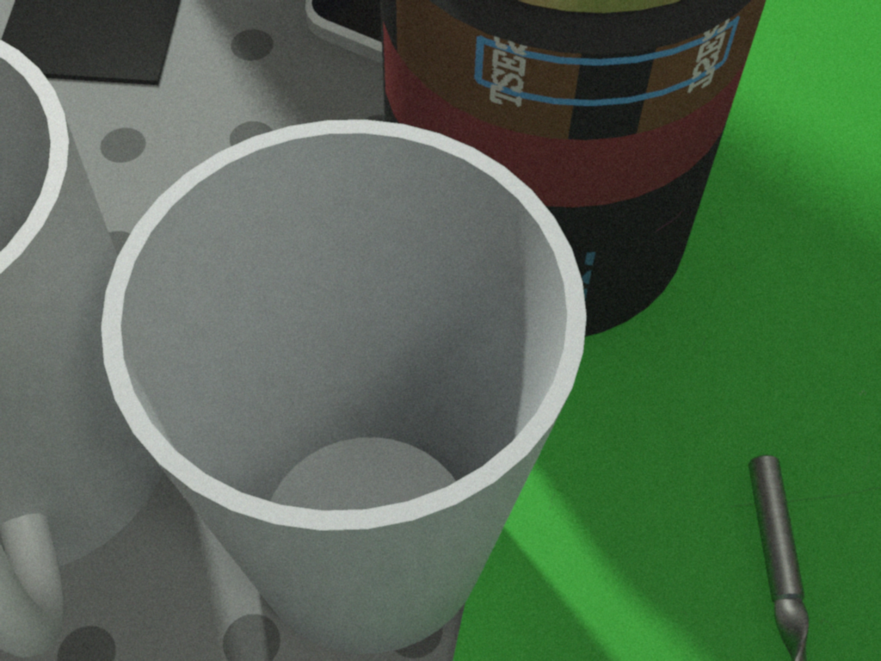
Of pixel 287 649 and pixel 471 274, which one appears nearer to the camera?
pixel 471 274

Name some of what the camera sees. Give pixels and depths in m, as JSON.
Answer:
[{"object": "cup", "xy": [348, 365], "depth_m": 0.268}]

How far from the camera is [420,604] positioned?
233mm

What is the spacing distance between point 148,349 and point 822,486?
0.168 m

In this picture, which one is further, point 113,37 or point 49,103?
point 113,37

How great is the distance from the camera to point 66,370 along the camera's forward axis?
0.229m

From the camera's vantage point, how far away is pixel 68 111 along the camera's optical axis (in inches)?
13.85

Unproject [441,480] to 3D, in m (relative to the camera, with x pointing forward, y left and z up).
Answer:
(0.286, 0.000, -0.035)

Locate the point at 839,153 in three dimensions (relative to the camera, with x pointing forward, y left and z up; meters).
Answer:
(0.344, -0.113, 0.050)

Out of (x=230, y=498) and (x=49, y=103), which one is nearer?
(x=230, y=498)

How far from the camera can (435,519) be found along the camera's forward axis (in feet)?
0.593

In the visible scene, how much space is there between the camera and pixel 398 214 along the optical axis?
229 mm

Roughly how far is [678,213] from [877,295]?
7.7cm

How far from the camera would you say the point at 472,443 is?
26.7 centimetres

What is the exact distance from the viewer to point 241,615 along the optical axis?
27.5 cm

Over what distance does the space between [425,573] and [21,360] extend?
0.266ft

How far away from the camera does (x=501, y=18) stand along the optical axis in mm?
218

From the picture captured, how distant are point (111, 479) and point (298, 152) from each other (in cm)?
9.6
